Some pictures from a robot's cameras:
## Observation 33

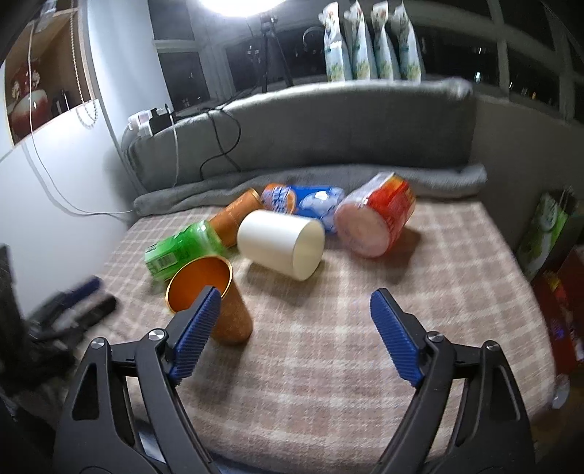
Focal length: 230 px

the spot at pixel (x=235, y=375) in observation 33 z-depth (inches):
7.5
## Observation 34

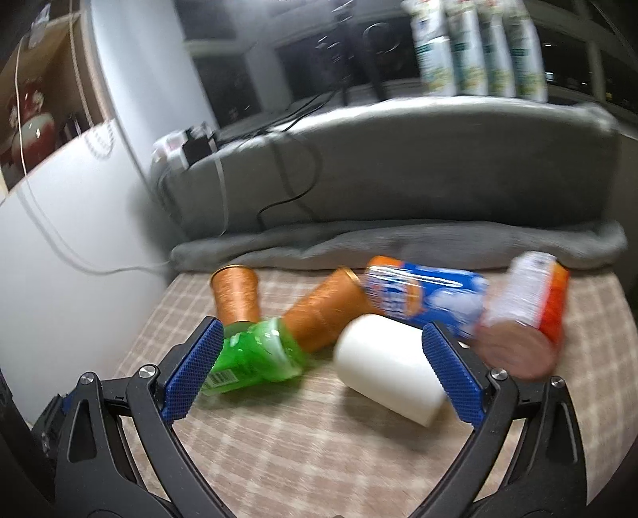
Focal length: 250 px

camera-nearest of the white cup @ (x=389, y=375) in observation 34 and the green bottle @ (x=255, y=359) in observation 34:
white cup
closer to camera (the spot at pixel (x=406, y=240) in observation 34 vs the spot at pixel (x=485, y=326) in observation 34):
spot at pixel (x=485, y=326) in observation 34
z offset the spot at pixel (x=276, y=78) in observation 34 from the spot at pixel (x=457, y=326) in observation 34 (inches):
27.1
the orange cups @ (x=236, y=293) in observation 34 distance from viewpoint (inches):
11.4
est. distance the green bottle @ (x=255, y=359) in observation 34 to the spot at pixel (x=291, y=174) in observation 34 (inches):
9.4
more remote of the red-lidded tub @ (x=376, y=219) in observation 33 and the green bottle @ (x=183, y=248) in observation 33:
green bottle
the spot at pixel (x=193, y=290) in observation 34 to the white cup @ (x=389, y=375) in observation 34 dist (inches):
15.4
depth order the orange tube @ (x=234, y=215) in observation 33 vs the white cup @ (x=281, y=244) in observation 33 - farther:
orange tube
